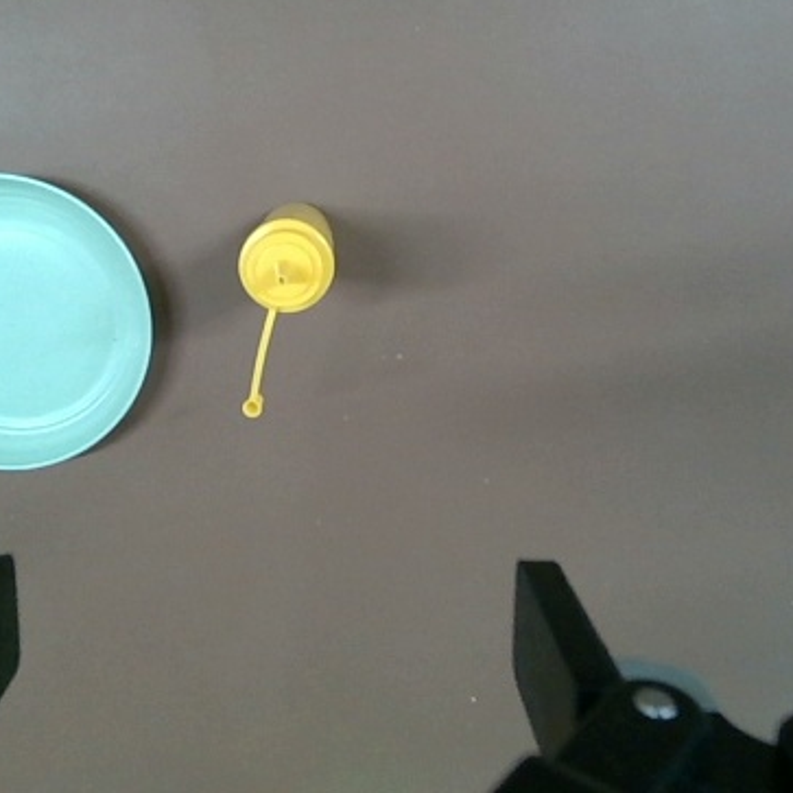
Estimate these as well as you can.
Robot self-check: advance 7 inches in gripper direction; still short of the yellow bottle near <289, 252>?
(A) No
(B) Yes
B
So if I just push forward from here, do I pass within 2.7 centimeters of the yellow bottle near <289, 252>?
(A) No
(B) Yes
A
